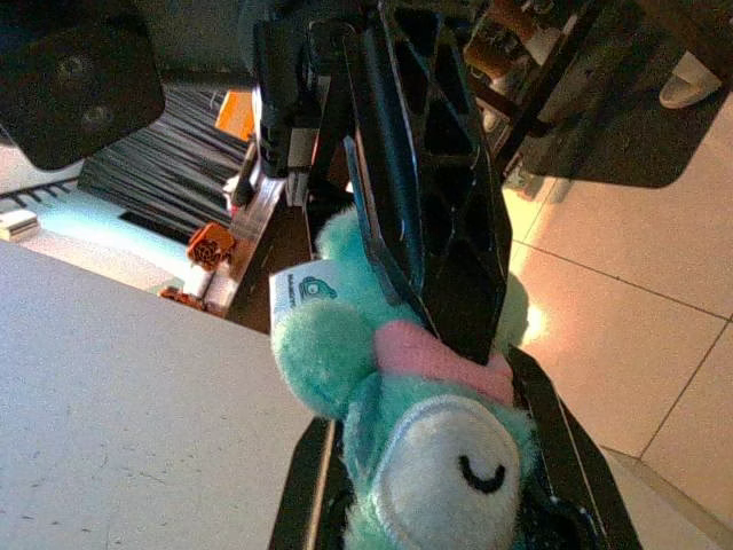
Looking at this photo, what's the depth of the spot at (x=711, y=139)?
86.4 cm
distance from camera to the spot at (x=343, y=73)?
9.9 cm
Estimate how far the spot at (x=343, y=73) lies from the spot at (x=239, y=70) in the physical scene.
5.1 cm
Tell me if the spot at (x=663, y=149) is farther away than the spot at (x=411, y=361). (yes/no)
yes
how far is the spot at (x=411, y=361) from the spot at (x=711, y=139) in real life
104.3 cm
